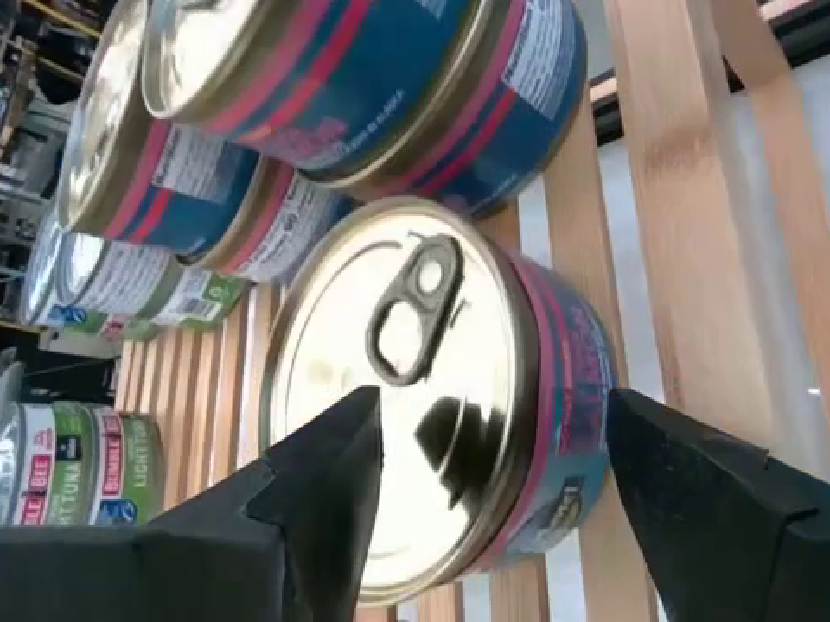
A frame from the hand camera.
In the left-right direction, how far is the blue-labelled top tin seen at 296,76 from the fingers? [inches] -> 1.7 inches left
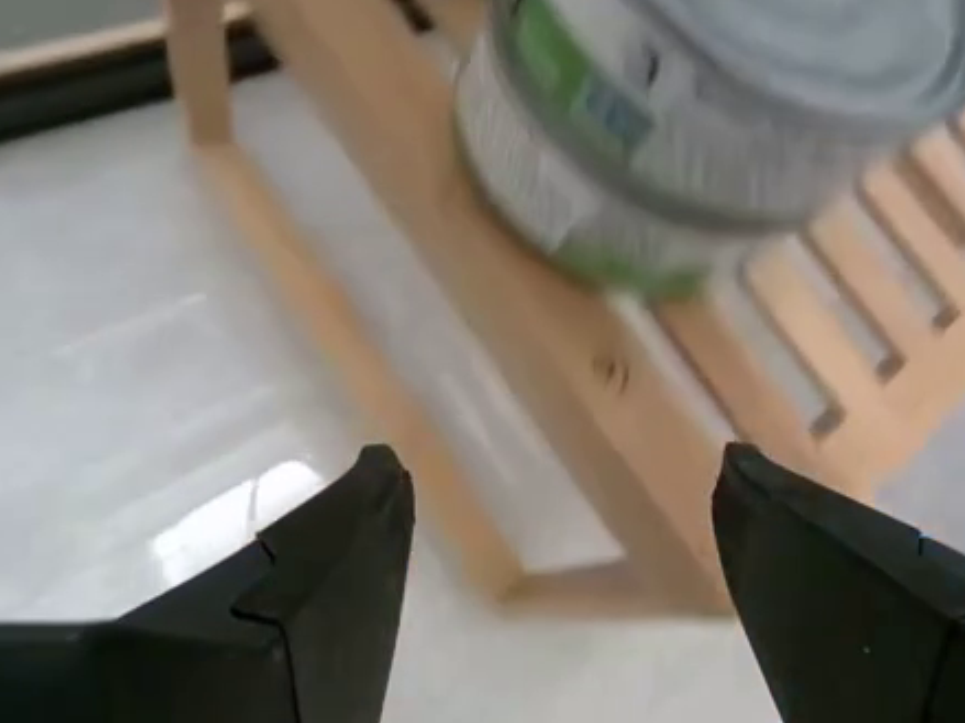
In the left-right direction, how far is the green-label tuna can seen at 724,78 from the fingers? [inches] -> 0.9 inches right
